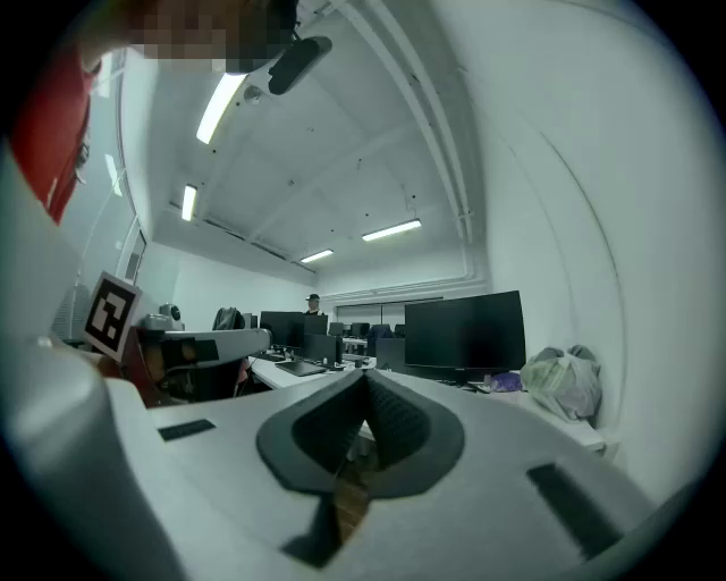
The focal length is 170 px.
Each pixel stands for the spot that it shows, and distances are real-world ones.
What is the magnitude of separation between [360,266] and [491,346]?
4852 millimetres

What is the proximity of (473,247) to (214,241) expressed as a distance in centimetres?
655.4

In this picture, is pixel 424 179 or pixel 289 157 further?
pixel 424 179

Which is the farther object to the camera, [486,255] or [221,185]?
[486,255]

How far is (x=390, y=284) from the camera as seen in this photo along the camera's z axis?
4.613 m

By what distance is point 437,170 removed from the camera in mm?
2397

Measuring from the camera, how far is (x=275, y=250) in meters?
5.042

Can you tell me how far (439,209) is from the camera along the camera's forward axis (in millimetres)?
3262

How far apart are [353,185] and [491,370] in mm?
3241

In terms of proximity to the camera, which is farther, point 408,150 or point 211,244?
point 211,244

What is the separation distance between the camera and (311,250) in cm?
533.2

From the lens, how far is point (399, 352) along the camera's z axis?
1.056 metres

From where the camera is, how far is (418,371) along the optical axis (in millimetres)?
967

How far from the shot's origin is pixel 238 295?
4.073m

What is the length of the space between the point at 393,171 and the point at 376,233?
3.898 feet

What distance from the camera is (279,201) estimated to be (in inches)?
126.33

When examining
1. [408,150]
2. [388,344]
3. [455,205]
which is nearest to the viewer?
[388,344]

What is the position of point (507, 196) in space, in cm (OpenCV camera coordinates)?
(118.2, -73.1, 107.2)

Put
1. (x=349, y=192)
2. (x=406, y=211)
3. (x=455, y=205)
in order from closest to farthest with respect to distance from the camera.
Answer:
(x=455, y=205), (x=349, y=192), (x=406, y=211)

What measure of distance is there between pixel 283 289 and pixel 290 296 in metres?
0.370

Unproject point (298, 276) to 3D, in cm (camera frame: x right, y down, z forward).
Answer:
(-240.1, -31.8, 596.6)

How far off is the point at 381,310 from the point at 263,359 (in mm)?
3994

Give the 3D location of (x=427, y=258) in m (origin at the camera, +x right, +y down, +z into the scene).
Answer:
(1.578, -0.683, 4.155)
